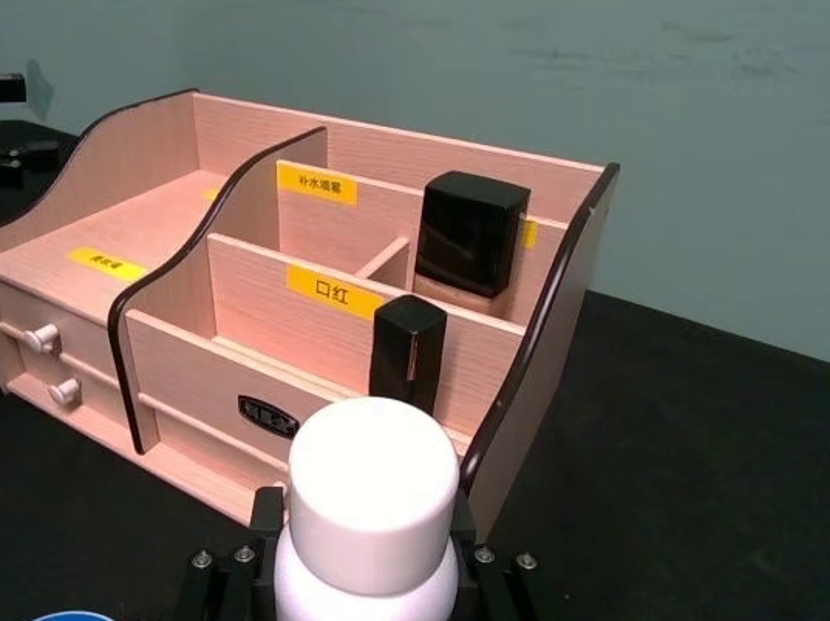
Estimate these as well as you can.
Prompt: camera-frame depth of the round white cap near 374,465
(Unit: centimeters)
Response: Approximately 12.0cm

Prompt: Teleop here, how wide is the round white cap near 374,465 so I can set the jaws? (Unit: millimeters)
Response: Approximately 32mm

